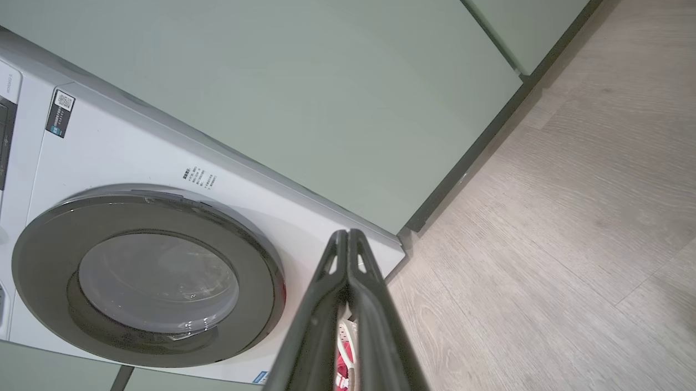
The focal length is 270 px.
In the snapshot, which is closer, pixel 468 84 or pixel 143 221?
pixel 143 221

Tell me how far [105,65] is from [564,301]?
77.4cm

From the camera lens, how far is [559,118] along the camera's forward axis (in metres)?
0.564

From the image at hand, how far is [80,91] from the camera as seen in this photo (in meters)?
0.392

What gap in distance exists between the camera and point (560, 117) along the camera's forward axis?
0.565 metres

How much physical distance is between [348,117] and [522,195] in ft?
1.259

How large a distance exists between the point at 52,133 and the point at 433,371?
0.778 metres

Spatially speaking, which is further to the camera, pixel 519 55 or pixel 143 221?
pixel 519 55

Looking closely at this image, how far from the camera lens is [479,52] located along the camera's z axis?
0.523m

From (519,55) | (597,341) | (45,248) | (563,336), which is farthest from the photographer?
(519,55)

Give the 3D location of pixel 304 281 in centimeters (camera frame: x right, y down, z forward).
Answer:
(-10.4, 20.9, 64.2)

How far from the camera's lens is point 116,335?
0.574 metres

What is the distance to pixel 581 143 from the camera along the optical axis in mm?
503

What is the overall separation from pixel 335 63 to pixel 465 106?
0.908 ft

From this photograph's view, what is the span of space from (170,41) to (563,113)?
72.2 cm

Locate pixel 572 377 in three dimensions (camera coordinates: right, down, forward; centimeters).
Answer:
(31.5, 25.5, 34.9)

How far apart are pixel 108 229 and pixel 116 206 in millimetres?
63

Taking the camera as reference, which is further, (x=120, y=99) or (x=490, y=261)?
(x=490, y=261)

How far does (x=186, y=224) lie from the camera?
48.7 centimetres

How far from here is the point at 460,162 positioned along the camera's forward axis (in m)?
0.630

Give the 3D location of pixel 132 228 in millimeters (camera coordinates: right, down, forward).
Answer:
(-385, 58, 472)

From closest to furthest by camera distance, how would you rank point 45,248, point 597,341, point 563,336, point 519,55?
point 597,341 < point 563,336 < point 45,248 < point 519,55

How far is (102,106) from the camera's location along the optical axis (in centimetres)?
40.4
